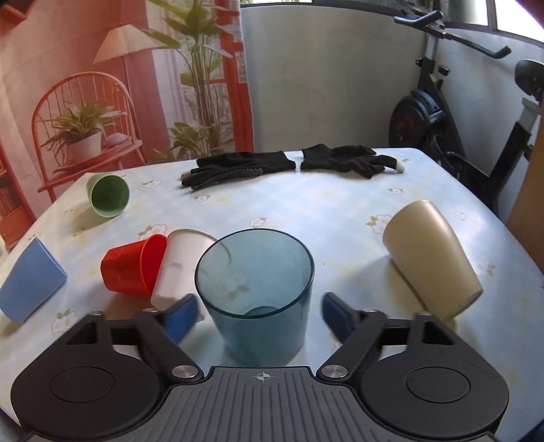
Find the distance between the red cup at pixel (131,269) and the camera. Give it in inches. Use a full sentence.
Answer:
As far as I can tell, the red cup at pixel (131,269) is 8.1 inches from the camera.
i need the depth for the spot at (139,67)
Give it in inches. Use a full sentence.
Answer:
The z-distance from the camera to the spot at (139,67) is 27.1 inches.
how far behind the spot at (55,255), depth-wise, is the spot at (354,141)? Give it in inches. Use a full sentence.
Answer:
The depth of the spot at (354,141) exceeds that of the spot at (55,255) by 41.8 inches.
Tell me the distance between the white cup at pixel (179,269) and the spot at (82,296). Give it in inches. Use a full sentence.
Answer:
A string stretched from the white cup at pixel (179,269) to the spot at (82,296) would measure 6.4 inches.
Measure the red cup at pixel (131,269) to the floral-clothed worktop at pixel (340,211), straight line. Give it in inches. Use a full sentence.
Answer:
distance from the red cup at pixel (131,269) to the floral-clothed worktop at pixel (340,211) is roughly 10.3 inches
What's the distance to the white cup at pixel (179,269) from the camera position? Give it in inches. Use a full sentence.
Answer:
The range from the camera to the white cup at pixel (179,269) is 7.9 inches.
